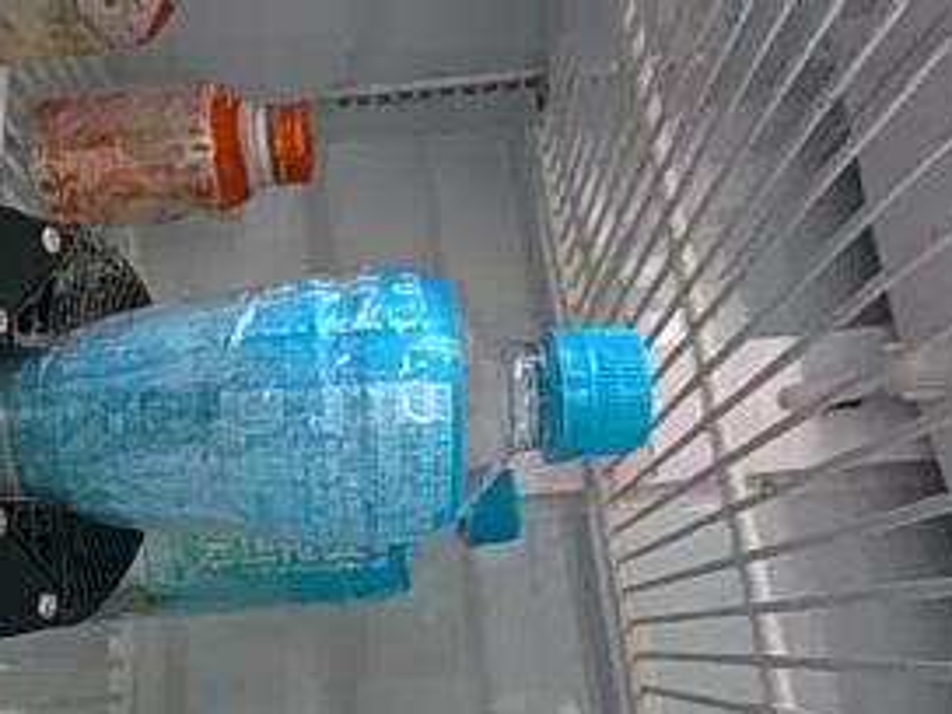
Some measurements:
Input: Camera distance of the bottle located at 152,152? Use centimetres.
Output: Depth: 34.5 centimetres.
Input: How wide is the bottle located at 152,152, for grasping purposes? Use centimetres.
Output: Somewhere near 6.0 centimetres.
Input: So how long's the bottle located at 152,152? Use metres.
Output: around 0.127 metres
